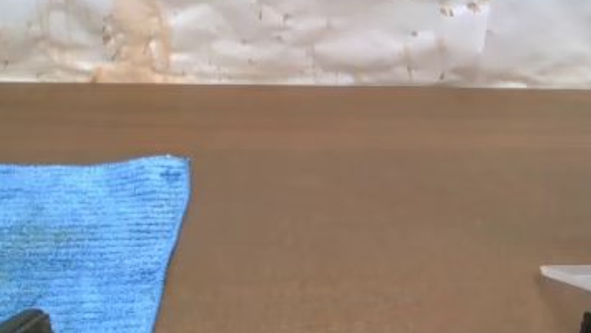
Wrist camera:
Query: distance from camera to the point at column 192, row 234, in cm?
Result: 38.2
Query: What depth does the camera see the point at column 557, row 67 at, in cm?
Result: 63.2
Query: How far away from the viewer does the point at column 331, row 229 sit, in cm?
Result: 39.5
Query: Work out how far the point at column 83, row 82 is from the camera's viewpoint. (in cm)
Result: 59.7
